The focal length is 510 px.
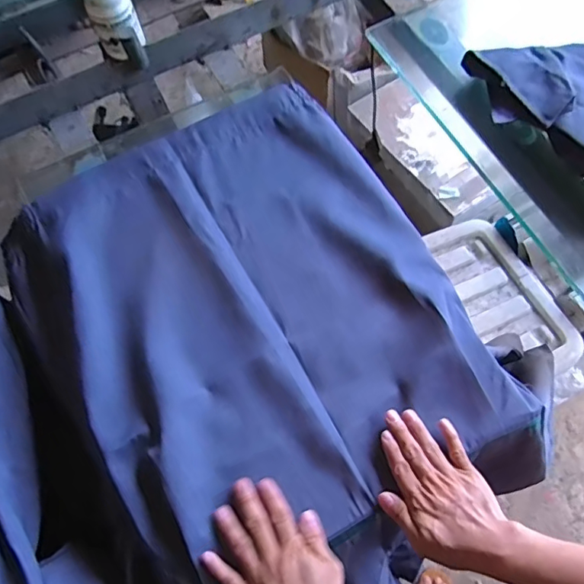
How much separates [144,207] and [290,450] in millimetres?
381

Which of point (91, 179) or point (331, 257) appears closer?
point (331, 257)

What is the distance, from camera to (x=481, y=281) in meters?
1.13

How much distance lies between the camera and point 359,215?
0.67 m

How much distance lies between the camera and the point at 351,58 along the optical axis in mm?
1690

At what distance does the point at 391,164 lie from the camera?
1.56 meters

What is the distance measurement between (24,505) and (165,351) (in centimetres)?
23.1

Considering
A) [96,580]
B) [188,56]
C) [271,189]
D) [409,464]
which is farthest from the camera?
[188,56]

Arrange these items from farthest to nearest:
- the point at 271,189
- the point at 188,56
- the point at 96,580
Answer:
1. the point at 188,56
2. the point at 271,189
3. the point at 96,580

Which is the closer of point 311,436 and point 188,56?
point 311,436

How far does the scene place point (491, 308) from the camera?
1096 millimetres

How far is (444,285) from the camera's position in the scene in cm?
61.2

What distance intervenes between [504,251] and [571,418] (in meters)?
0.59

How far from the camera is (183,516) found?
51.4 cm

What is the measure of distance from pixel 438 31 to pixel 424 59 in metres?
0.04

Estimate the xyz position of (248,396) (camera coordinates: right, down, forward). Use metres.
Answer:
(-0.047, 0.120, 0.579)

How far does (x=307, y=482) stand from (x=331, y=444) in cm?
4.8

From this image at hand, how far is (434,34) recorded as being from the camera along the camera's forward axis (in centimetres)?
82.1

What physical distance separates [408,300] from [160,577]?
406 mm

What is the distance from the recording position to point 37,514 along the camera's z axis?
59.8cm

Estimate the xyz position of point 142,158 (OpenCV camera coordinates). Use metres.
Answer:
(-0.201, -0.178, 0.759)

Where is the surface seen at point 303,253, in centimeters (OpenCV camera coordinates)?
(1.7, -4.6, 66.2)

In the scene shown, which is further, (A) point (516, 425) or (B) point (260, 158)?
(B) point (260, 158)
